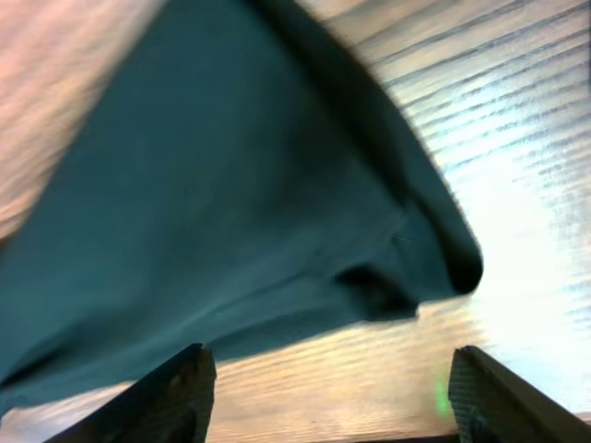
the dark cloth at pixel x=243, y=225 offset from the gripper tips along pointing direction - 8.8 centimeters
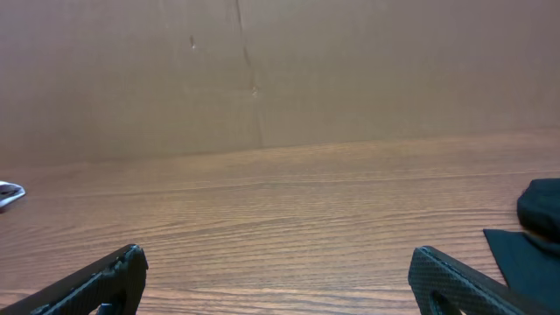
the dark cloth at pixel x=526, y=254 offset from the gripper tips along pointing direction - 15.9 centimeters
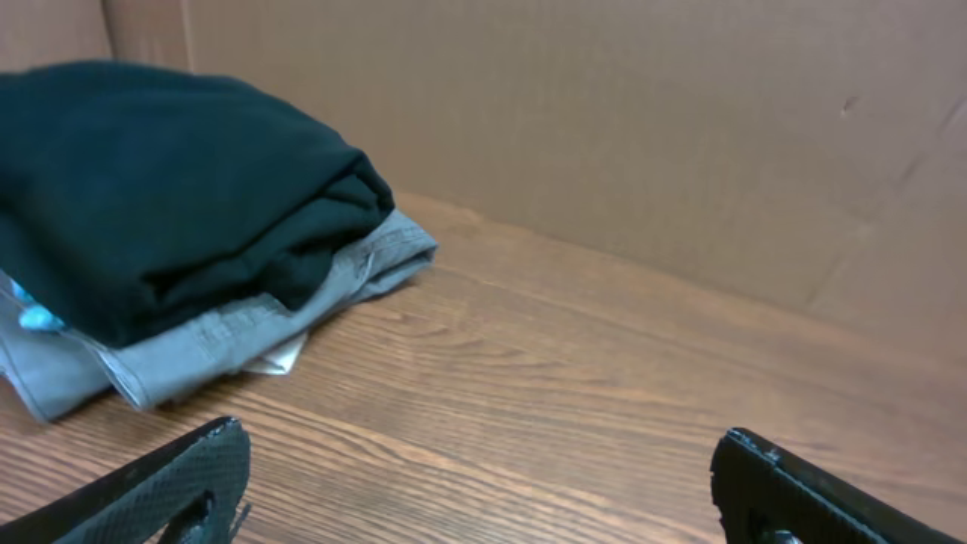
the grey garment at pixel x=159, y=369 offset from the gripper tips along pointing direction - 11.9 centimeters
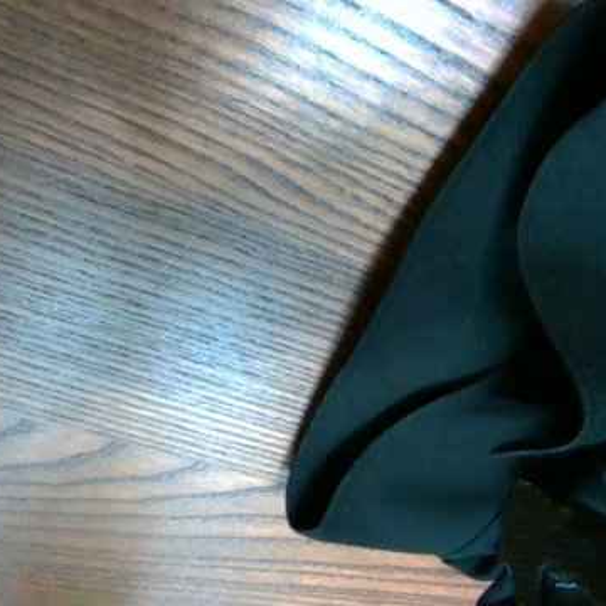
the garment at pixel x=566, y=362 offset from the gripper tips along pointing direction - 7.0 centimeters
